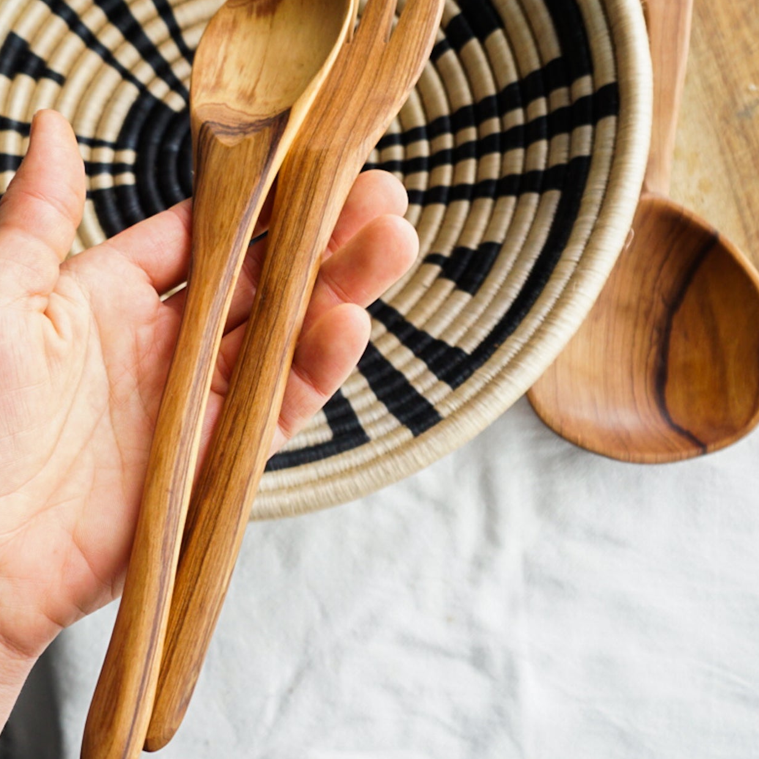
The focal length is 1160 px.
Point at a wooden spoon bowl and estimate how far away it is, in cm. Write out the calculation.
Pixel: (668, 348)
Edges: (607, 454), (726, 239)
Size in the image = √((726 − 607)² + (454 − 239)²) = 246 px
Real size ≈ 10.4 cm
Distance = focal length × real size ÷ size in the image = 1160 × 10.4 ÷ 246 = 49.0 cm
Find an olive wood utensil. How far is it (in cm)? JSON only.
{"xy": [288, 294], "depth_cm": 37.9}
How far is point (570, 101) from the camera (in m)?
0.46
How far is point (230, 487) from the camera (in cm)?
35.7
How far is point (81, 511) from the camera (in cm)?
38.4
